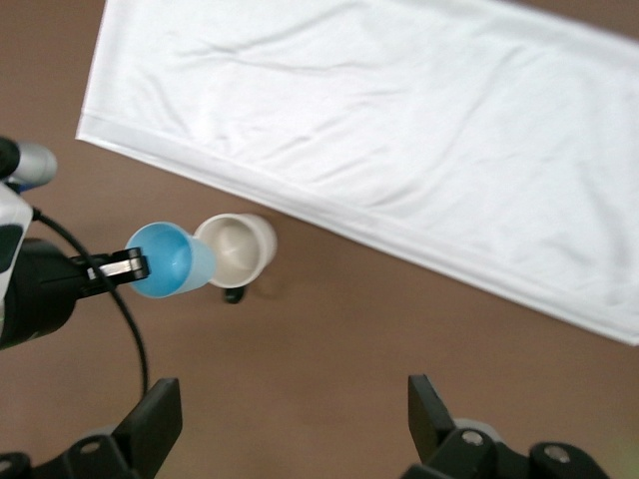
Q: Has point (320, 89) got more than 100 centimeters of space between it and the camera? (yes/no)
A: no
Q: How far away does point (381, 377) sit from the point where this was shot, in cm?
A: 57.3 centimeters
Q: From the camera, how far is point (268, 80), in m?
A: 0.543 meters
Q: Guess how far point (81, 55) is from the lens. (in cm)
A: 56.8 centimeters
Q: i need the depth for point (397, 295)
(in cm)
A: 55.6 centimeters
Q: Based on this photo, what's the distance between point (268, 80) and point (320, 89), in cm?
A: 7.6 centimeters
